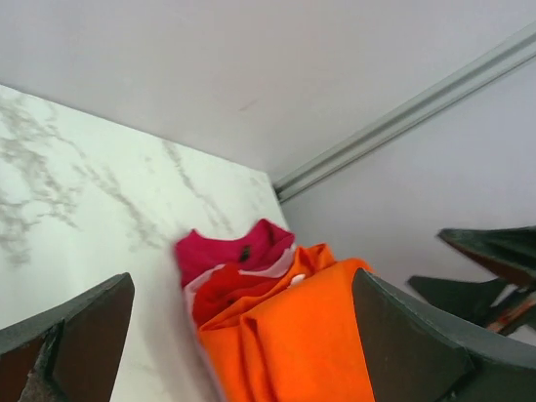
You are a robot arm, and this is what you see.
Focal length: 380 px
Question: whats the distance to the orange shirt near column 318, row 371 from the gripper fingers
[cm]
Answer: 15.2 centimeters

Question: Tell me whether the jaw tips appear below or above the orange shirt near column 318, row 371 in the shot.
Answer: above

